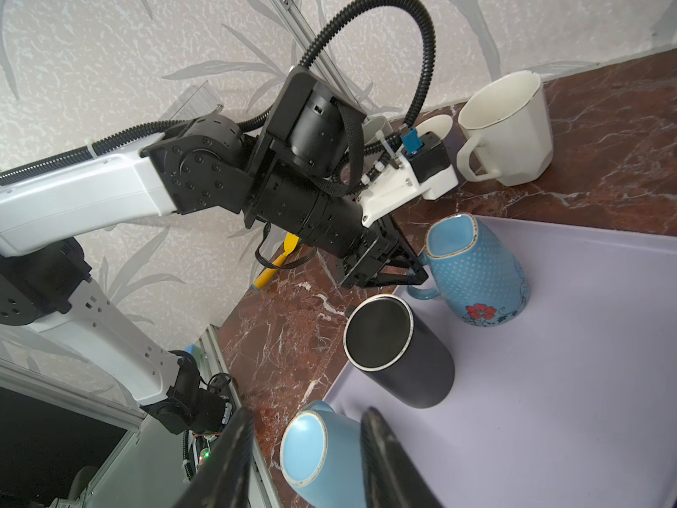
To push the black mug away from the white cup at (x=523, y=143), which side of the black mug does my hand go on, left or right, from the camera's view?
A. right B. left
-> A.
Sweeping your gaze from the left side of the picture, which of the white cup or the black mug would you notice later?
A. the black mug B. the white cup
-> B.
Which edge of the handle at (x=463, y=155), right or left as the camera sees it, should a person grab to hold it at the end nearest the gripper?
A. left B. right
-> A.
